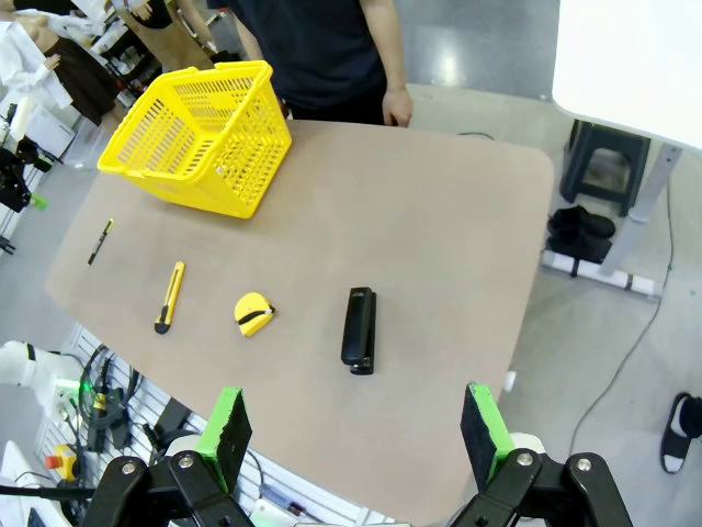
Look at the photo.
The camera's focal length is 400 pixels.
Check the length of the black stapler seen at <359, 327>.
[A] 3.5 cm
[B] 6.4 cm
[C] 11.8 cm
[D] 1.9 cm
C
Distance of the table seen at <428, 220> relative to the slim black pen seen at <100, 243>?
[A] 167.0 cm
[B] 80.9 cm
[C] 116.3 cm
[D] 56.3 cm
B
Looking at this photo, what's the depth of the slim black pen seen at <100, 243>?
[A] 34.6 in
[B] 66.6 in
A
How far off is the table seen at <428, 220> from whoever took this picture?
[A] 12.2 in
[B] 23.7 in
B
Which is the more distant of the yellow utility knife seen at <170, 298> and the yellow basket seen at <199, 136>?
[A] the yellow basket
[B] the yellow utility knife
A
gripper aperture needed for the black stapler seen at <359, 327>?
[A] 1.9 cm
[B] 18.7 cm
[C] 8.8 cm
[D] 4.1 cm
D
